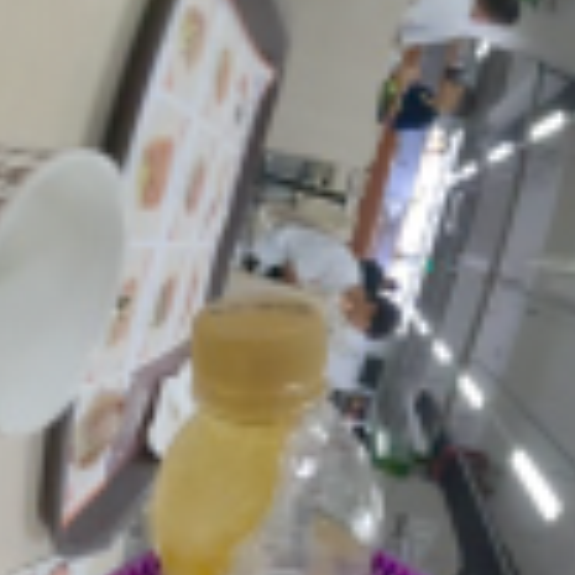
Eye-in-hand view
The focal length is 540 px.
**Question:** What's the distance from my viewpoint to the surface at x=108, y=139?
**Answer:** 9.9in

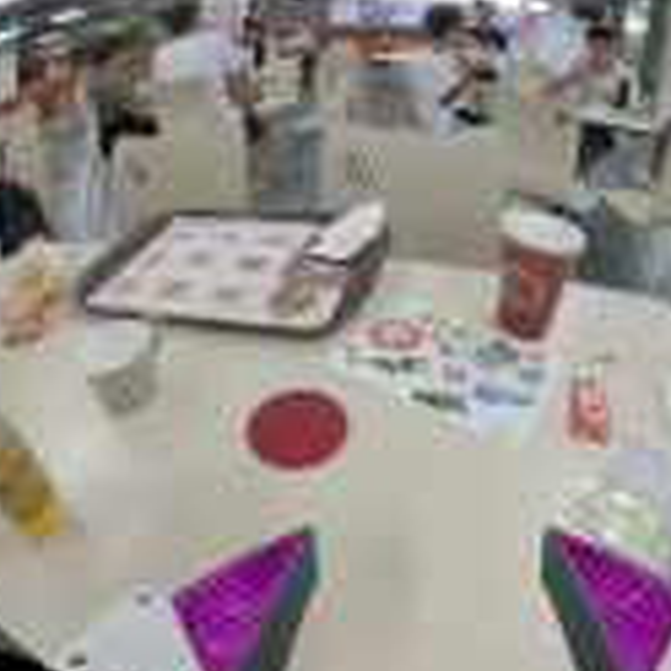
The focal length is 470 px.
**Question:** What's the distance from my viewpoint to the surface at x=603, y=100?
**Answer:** 76.9in

